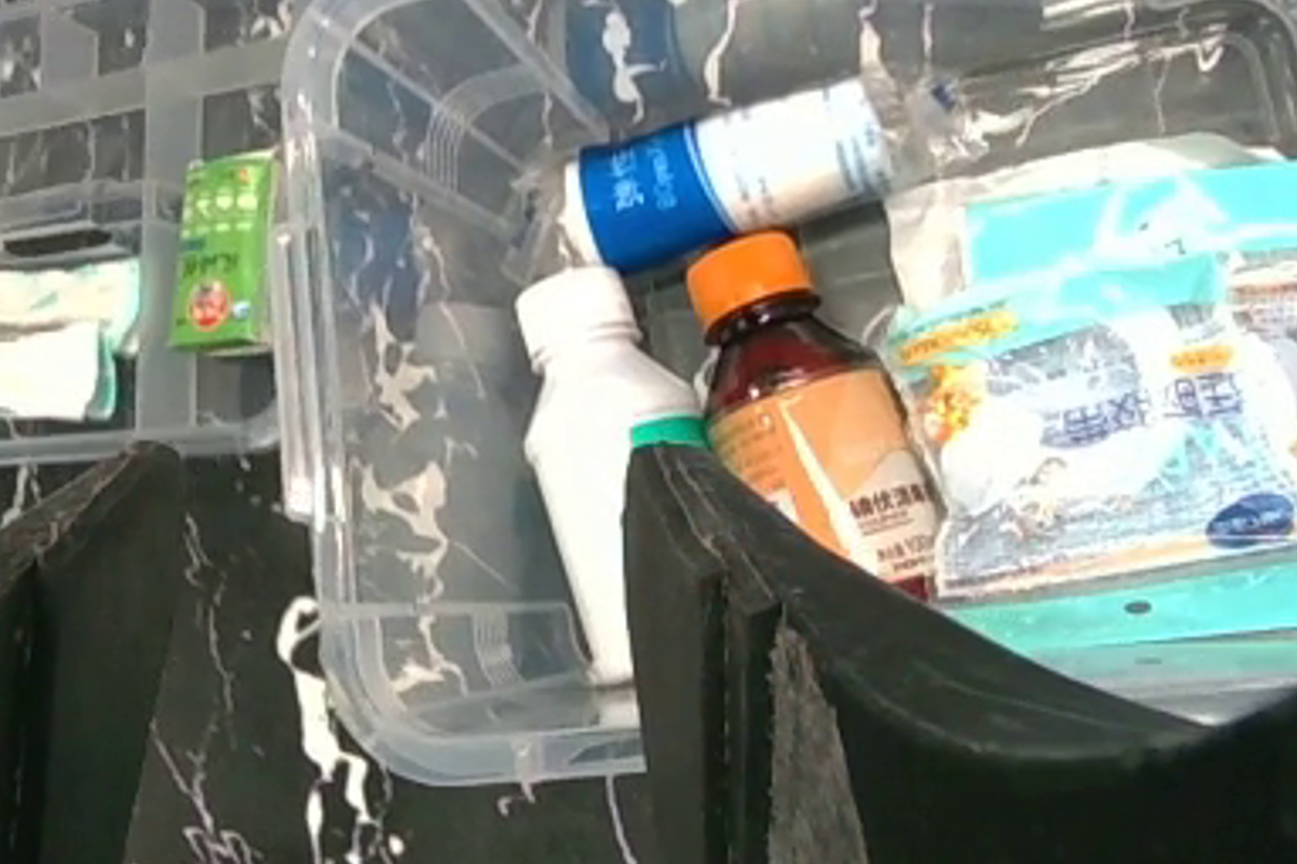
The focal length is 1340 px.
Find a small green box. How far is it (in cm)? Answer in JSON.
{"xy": [225, 320], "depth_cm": 39.7}
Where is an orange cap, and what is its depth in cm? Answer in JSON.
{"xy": [753, 269], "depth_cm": 32.3}
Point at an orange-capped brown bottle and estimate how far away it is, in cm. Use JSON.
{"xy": [804, 421], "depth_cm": 30.2}
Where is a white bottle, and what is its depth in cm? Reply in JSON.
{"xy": [611, 398], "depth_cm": 32.5}
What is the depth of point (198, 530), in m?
0.414
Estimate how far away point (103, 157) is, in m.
0.454
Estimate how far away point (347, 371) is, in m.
0.269
